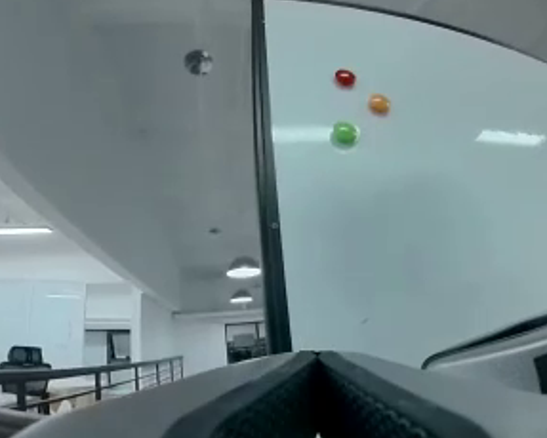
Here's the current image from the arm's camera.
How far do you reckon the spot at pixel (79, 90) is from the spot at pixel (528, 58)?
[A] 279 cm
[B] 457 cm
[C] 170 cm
[A]
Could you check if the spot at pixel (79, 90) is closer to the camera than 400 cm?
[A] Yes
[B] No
[A]
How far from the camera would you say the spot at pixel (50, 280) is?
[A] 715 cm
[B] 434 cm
[B]
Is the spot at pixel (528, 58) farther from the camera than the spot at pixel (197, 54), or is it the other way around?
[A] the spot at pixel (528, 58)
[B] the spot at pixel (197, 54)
[B]
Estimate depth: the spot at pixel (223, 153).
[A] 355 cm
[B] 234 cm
[A]
